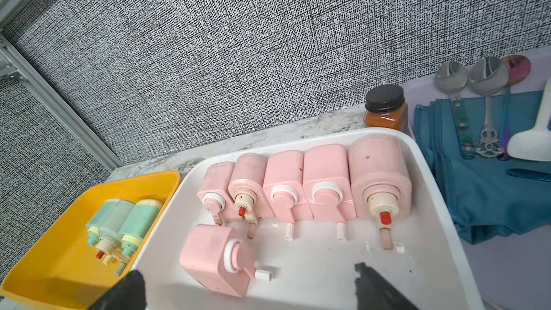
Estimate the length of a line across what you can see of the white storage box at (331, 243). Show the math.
Physical size ~ 36.0 cm
Endpoints: (144, 244), (460, 243)
Apparent size = sqrt((460 - 144)**2 + (244 - 243)**2) = 316 px
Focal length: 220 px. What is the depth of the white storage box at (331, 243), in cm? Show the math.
Depth = focal length * physical size / apparent size = 220 * 36.0 / 316 = 25.1 cm
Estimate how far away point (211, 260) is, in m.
0.24
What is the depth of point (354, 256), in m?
0.26
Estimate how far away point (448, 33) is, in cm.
39.7
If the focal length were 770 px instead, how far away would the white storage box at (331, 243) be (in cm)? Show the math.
Depth = focal length * physical size / apparent size = 770 * 36.0 / 316 = 87.7 cm
